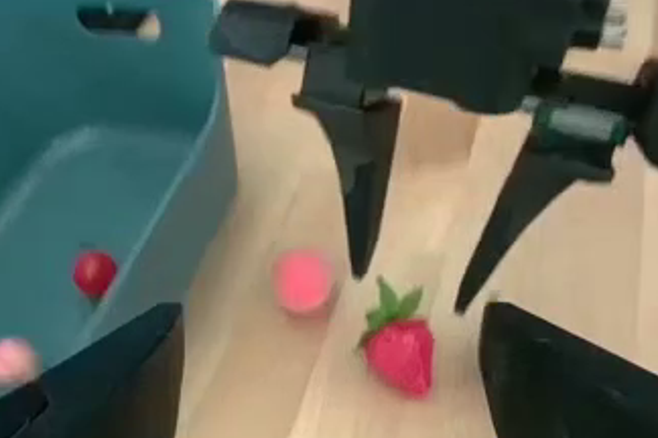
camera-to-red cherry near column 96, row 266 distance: 14 in
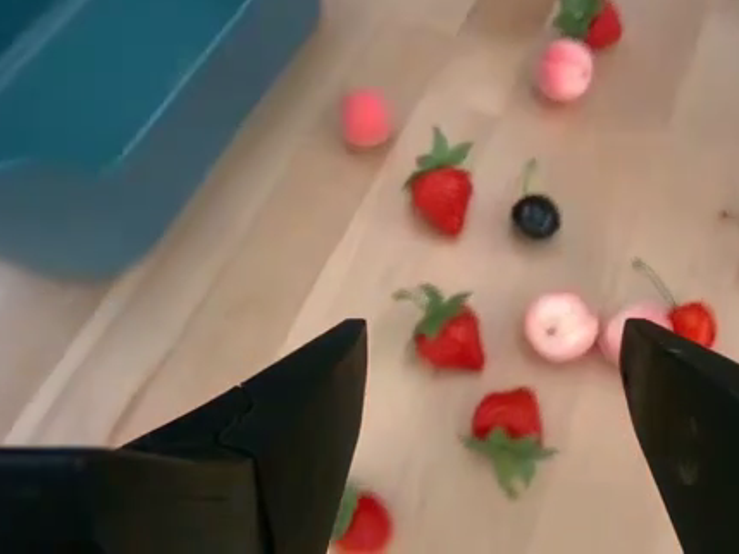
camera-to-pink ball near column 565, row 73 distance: 12 in
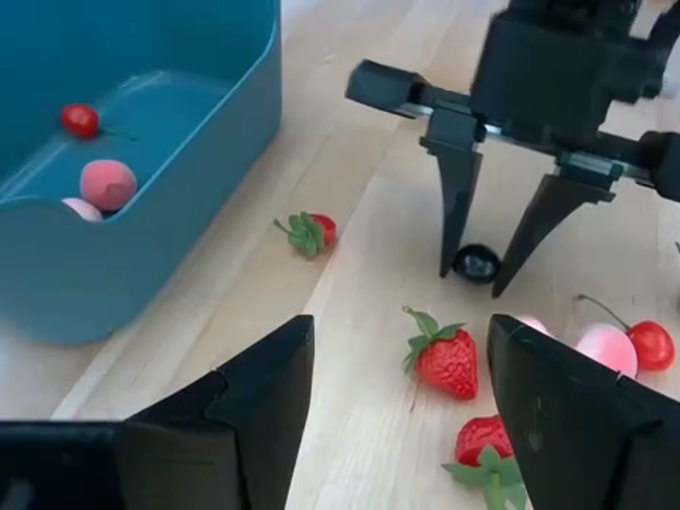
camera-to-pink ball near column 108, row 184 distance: 12 in
